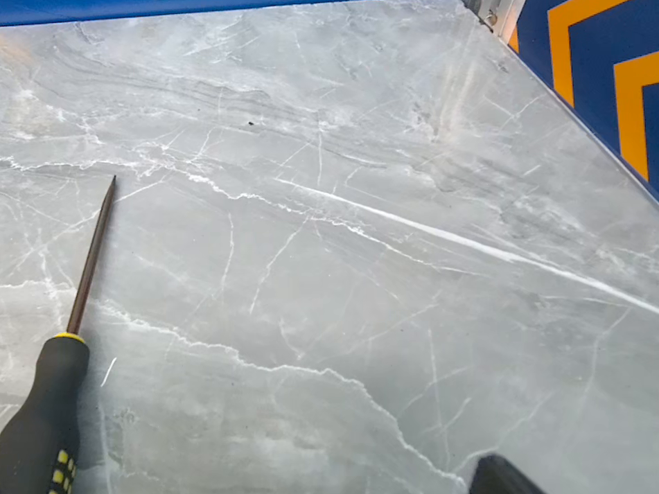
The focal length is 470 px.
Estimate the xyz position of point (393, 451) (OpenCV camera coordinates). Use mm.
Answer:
(21, 67, 177)

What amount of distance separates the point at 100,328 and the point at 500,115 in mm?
260

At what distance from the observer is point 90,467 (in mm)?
155

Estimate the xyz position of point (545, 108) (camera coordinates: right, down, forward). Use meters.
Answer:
(0.132, -0.084, 0.321)

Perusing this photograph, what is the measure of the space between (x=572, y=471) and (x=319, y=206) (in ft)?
0.458

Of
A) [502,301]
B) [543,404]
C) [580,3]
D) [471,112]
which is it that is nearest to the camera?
[543,404]

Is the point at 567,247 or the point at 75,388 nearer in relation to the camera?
the point at 75,388

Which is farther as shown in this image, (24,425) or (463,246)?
(463,246)

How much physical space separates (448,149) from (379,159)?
42mm

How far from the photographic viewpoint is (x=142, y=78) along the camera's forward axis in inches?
11.67

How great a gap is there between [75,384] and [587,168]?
0.277 meters

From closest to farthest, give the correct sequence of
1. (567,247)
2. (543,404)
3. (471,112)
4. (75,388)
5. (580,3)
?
(75,388) < (543,404) < (567,247) < (471,112) < (580,3)

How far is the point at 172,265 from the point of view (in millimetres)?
208

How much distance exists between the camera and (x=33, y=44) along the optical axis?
0.311 meters

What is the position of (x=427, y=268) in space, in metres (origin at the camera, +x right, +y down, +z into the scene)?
(0.042, 0.008, 0.227)

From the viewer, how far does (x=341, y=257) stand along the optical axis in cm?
22.5

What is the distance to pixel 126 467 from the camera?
157 millimetres

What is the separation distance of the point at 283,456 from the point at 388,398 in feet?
0.147

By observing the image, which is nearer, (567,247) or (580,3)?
(567,247)

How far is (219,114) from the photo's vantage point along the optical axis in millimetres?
280

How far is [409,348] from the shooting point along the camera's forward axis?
202 millimetres

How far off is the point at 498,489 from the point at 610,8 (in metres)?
0.365

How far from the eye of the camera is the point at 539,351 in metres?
0.210
